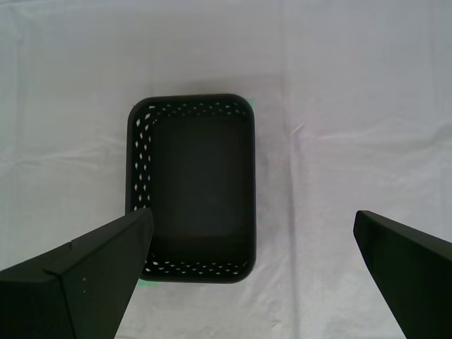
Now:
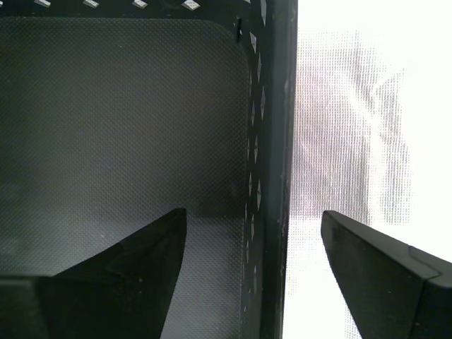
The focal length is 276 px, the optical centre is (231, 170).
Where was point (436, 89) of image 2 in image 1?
[312, 134]
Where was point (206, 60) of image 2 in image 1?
[234, 128]
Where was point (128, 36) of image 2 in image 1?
[208, 122]
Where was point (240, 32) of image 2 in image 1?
[244, 120]
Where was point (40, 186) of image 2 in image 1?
[177, 174]
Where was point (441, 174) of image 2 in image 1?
[317, 163]
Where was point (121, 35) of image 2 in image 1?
[205, 122]
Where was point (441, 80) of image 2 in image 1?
[313, 131]
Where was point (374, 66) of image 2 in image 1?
[290, 127]
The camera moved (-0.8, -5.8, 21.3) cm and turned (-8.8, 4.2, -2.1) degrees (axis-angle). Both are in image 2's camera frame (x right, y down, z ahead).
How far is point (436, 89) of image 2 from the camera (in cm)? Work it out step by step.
In image 1: (312, 134)
Lens distortion: small
Without the rotation = (312, 134) rotated by (8.8, -4.2, 2.1) degrees = (295, 93)
Disparity in x = 295 − 436 = -141 px
Pixels from centre = 295 − 231 = 64 px
Depth = (focal length × move right − pixels from centre × move ahead) ÷ disparity = (276 × (-0.8) − 64 × 21.3) ÷ (-141) = (-220.8 − 1363.2) ÷ (-141) = -1584 ÷ (-141) = 11.2 cm
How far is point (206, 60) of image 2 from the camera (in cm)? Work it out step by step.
In image 1: (234, 128)
Lens distortion: small
Without the rotation = (234, 128) rotated by (8.8, -4.2, 2.1) degrees = (216, 83)
Disparity in y = 83 − 60 = 23 px
Pixels from centre = 83 − 170 = -87 px
Depth = (focal length × move down − pixels from centre × move ahead) ÷ disparity = (276 × (-5.8) − (-87) × 21.3) ÷ 23 = (-1600.8 − (-1853.1)) ÷ 23 = 252.3 ÷ 23 = 11.0 cm
